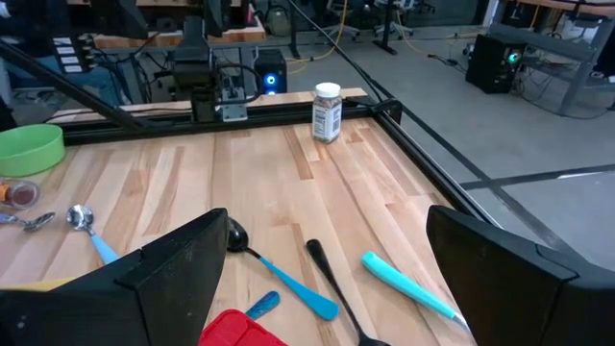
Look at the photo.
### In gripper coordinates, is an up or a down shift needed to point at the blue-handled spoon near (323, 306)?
down

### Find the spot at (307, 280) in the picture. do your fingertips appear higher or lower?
higher

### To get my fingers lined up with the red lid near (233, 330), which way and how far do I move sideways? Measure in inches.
left 2.5 in

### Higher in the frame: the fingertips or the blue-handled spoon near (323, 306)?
the fingertips

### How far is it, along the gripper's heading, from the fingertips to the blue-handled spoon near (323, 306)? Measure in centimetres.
about 16.1 cm

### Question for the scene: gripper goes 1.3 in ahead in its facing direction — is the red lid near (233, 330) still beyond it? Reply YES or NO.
YES

